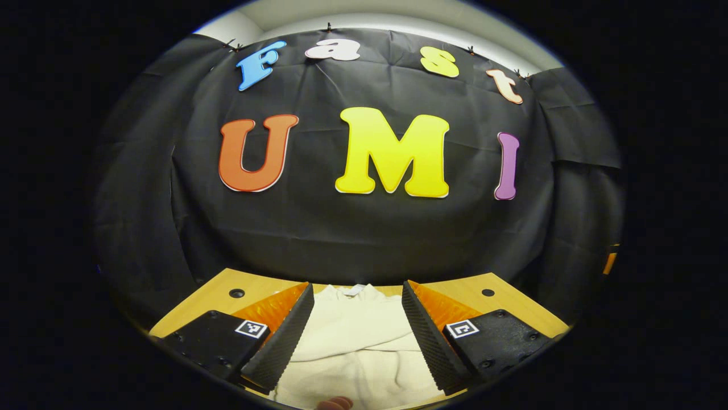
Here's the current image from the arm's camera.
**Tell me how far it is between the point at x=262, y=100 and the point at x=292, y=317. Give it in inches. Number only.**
28.4

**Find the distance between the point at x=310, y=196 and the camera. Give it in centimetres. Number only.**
50.3

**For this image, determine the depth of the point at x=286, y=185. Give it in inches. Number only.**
19.7

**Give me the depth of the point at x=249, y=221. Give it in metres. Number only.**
0.508

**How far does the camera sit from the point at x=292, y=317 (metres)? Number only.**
0.082

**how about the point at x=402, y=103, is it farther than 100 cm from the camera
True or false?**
false

